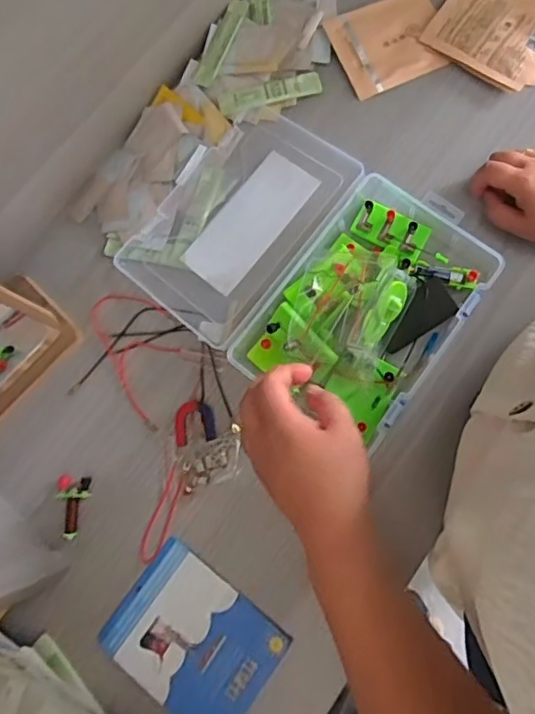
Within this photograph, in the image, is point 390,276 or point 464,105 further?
point 464,105

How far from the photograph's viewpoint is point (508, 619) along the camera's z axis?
24.9 centimetres

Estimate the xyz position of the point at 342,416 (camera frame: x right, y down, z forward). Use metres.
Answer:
(0.058, 0.040, 0.440)

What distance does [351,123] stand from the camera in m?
0.584

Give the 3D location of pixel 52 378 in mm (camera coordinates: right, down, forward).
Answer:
(-205, 13, 612)

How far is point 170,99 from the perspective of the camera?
60.0 cm

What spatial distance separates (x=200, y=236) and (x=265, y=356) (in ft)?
0.479

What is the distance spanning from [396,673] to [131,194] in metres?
0.487

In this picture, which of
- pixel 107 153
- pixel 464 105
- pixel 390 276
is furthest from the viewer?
pixel 107 153

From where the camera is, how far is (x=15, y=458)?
1.989 feet

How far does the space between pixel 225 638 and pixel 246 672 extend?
0.102 ft

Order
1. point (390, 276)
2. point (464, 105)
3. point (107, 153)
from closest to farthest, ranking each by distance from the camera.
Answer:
1. point (390, 276)
2. point (464, 105)
3. point (107, 153)

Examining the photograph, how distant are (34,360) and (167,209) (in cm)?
19.5

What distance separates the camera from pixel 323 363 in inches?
20.75

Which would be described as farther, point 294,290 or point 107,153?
point 107,153

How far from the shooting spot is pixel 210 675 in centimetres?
55.6

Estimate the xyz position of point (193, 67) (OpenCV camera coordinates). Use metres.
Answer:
(-0.083, -0.324, 0.611)

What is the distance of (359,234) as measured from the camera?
56.6 centimetres

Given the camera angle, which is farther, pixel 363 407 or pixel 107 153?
pixel 107 153

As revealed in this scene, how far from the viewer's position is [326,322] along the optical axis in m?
0.545

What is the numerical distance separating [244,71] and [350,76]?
117 mm

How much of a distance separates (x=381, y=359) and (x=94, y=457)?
28.8cm

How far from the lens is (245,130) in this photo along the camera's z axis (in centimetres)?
59.8
